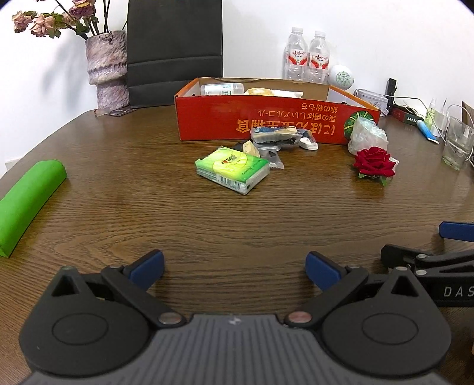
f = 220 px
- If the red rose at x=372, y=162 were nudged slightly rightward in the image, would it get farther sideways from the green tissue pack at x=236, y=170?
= yes
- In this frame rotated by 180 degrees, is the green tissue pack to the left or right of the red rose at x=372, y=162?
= right
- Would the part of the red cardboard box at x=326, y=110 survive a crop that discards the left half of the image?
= yes
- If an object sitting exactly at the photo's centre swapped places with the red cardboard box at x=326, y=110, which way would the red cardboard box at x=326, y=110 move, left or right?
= left
